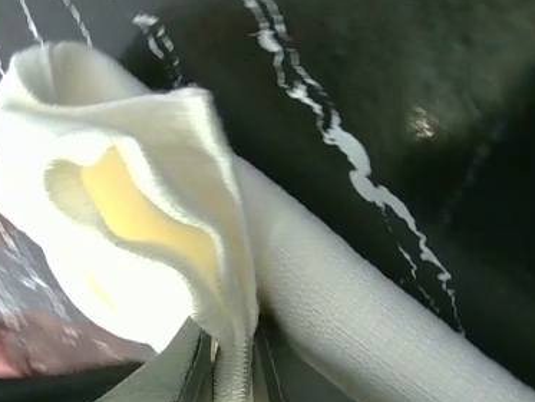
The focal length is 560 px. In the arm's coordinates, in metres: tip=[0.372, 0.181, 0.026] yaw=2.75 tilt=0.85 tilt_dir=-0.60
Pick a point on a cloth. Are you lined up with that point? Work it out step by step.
Cloth: at (157, 228)
Going straight down, the gripper lands at: (273, 297)
Offset right in the image ≈ -0.011 m
Offset up in the image ≈ 0.033 m
Image right, in the arm's axes = (cos(yaw), sin(yaw)) = (cos(2.75), sin(2.75)) = (-0.924, 0.382)
Image up, in the arm's axes = (-sin(yaw), cos(yaw)) = (-0.382, -0.924)
Move = offset right · image right + offset up · image up = -0.011 · (-0.924, 0.382) + 0.033 · (-0.382, -0.924) = (-0.002, -0.035) m
Target = tip + move = (0.372, 0.181) + (-0.002, -0.035) = (0.370, 0.146) m
Distance to move = √((-0.002)² + (-0.035)²) = 0.035 m
Lined up (within 0.02 m)? 0.035 ≥ 0.02, so no
